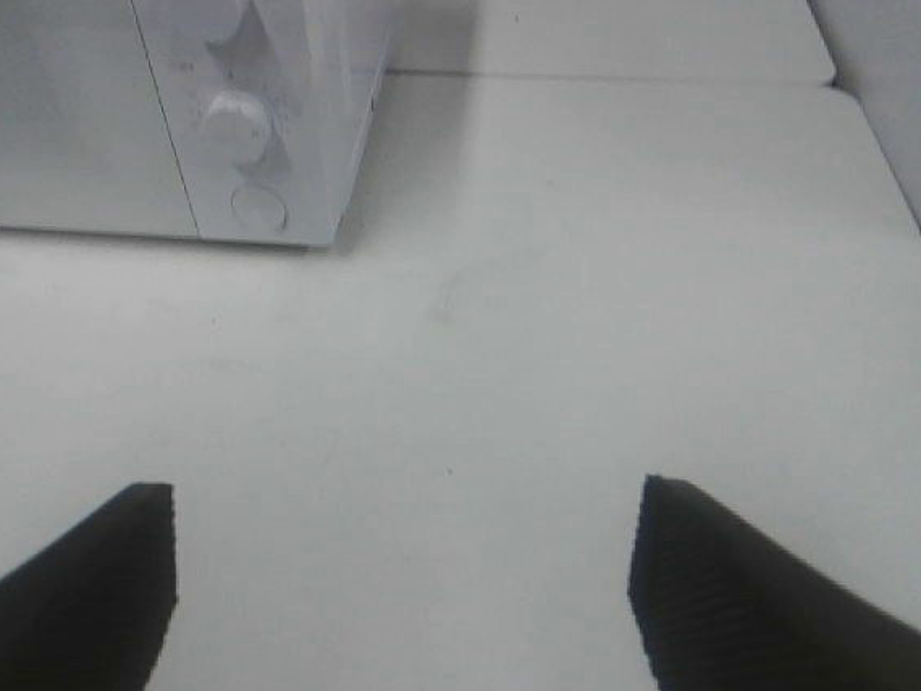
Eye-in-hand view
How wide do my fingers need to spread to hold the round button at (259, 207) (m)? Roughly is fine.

0.03 metres, roughly.

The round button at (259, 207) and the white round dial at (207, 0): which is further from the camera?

Farther: the round button

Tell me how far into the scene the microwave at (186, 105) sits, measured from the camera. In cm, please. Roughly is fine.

Roughly 47 centimetres.

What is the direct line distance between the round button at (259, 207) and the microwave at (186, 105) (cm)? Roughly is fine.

approx 8 centimetres

